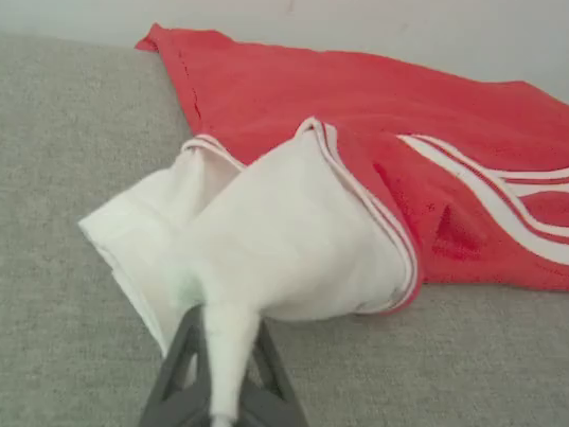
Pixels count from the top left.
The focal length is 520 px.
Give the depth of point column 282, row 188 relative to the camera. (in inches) Looks like 5.6 inches.
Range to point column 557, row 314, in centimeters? It's about 22.2 centimeters away.
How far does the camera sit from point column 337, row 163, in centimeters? It's 16.6 centimeters away.
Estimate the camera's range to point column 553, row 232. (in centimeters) Estimated at 23.1 centimeters.
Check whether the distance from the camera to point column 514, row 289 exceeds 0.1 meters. Yes
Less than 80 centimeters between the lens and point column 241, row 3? Yes
